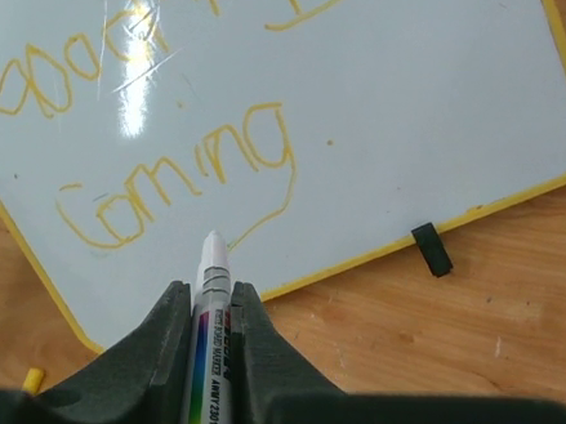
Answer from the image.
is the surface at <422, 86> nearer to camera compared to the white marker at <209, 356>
no

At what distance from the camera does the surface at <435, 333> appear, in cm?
33.4 centimeters

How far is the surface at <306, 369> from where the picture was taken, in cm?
9.1 centimeters

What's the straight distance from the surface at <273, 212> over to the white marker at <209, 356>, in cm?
23.4 centimeters

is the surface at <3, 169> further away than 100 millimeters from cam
yes

